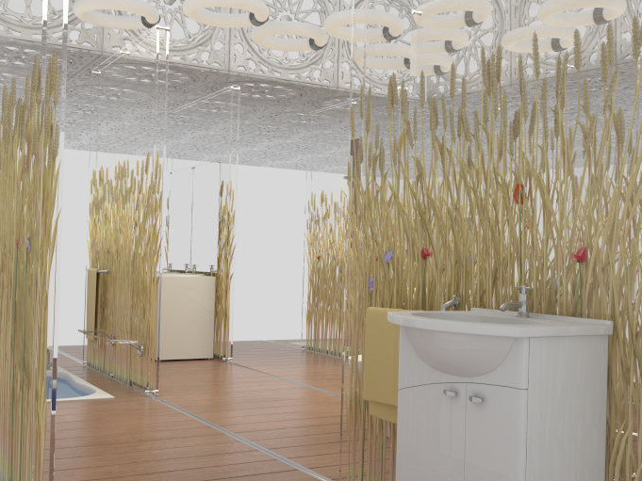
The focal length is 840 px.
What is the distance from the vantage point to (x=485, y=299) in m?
2.76

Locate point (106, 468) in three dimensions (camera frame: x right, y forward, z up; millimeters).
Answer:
(-983, 3846, -1045)

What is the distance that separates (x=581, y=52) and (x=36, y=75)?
1897 millimetres

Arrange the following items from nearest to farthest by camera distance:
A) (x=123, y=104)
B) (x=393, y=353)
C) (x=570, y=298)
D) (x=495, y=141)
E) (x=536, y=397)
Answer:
(x=536, y=397) < (x=570, y=298) < (x=495, y=141) < (x=393, y=353) < (x=123, y=104)

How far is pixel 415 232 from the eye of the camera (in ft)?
10.2

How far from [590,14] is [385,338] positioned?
4.34ft

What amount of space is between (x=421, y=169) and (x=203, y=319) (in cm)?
522

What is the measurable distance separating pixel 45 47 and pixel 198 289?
5.10m

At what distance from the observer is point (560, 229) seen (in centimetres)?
247

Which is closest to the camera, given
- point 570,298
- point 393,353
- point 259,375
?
point 570,298

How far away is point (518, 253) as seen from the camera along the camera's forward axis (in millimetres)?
2621

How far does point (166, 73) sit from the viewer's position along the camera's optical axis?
19.4 feet

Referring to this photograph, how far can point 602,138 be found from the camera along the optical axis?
2342 mm

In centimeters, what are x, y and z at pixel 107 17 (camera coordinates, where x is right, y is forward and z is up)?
(-187, 746, 197)

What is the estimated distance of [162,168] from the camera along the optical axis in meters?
5.91

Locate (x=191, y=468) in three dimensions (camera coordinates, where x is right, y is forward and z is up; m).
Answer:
(-0.60, 3.88, -1.06)

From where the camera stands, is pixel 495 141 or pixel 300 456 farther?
pixel 300 456

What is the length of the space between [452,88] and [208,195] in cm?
555

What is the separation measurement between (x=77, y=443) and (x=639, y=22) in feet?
11.1

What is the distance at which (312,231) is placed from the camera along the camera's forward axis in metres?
9.05

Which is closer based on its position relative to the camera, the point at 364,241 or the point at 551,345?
the point at 551,345

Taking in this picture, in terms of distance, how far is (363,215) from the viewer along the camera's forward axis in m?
3.44
